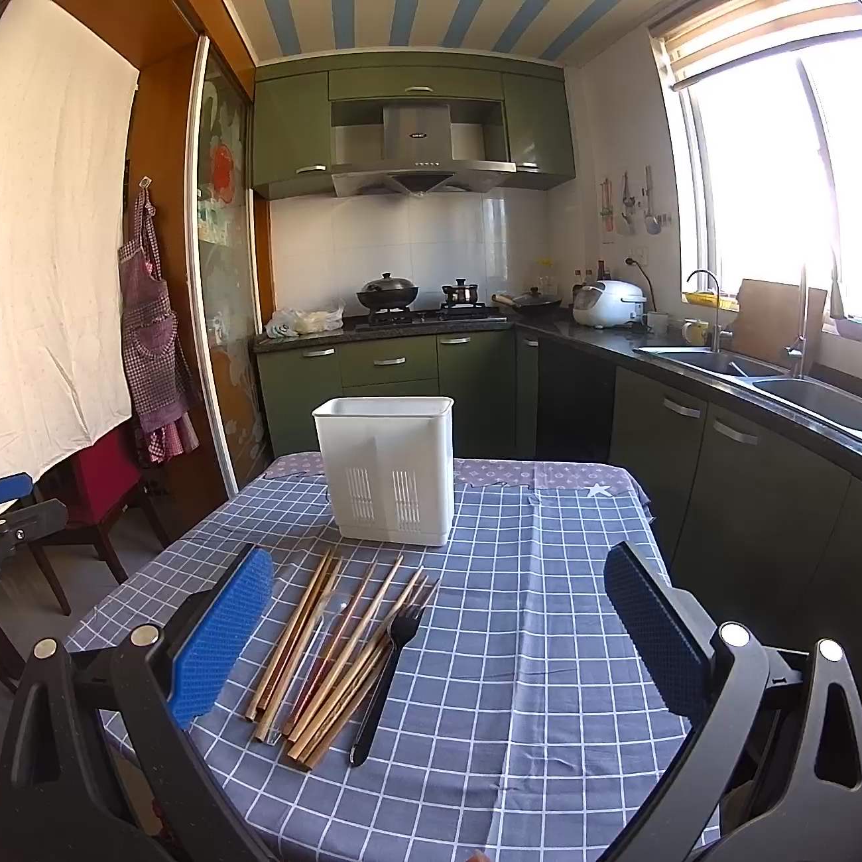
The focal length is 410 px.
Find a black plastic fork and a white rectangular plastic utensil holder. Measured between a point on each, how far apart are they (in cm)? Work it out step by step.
Black plastic fork: at (405, 624), depth ≈ 32.8 cm
White rectangular plastic utensil holder: at (387, 450), depth ≈ 41.5 cm
Offset in the image plane ≈ 15.0 cm
Depth offset = 41.5 − 32.8 = 8.7 cm
Total distance = √(offset in the image plane² + depth offset²) = √(15.0² + 8.7²) = 17.3 cm
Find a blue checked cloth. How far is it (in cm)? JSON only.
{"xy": [527, 731], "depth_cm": 22.9}
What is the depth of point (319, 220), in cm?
210.0
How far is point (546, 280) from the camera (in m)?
2.385
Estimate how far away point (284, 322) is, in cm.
199.3
